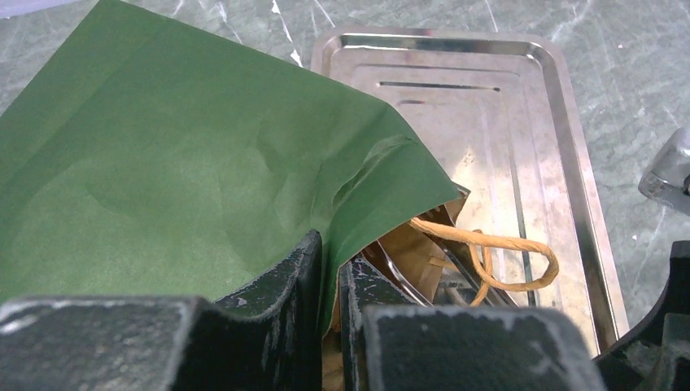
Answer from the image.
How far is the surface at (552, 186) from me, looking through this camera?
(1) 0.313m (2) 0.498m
(1) 0.313m
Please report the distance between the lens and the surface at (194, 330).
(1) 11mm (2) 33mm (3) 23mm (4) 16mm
(2) 33mm
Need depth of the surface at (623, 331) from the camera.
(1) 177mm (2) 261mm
(2) 261mm
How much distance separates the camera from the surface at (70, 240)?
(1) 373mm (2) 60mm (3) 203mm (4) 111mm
(3) 203mm
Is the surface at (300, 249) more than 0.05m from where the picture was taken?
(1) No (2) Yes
(2) Yes
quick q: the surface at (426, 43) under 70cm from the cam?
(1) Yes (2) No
(1) Yes
